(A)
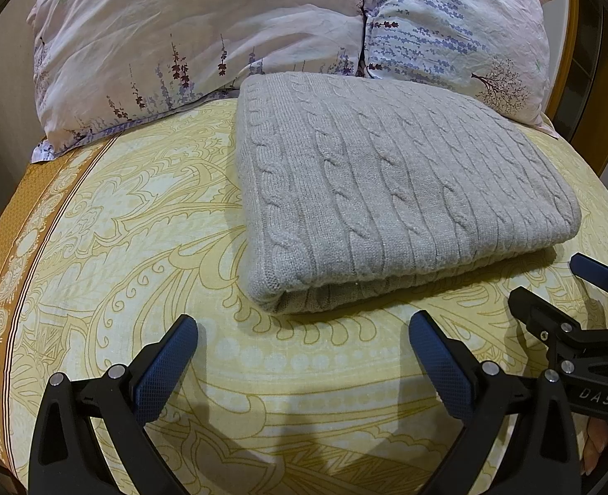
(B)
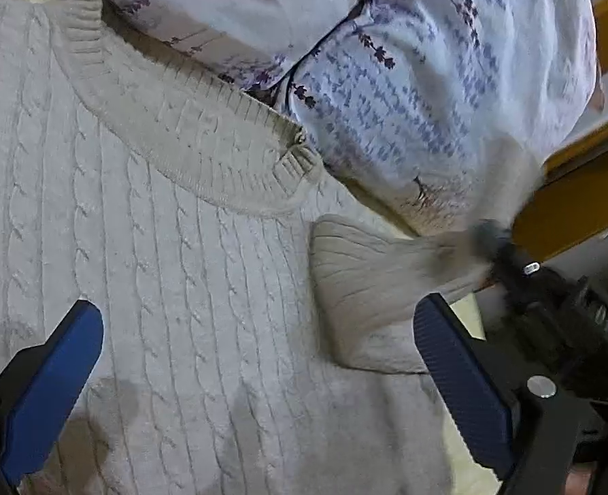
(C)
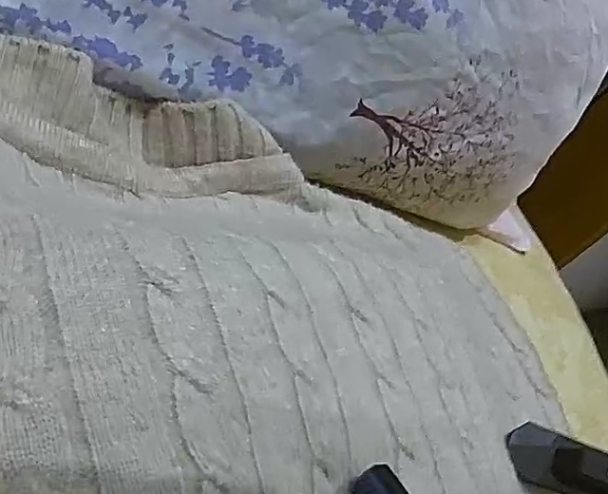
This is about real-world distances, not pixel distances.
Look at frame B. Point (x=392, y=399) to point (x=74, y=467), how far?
Straight line: 24.7 cm.
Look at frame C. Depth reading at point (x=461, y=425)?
It's 16.2 cm away.
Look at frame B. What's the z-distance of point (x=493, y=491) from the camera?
Around 46.4 cm.
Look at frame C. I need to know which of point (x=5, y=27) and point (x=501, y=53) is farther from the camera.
The farther one is point (x=501, y=53).
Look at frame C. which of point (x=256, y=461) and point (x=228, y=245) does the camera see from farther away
Point (x=228, y=245) is farther.
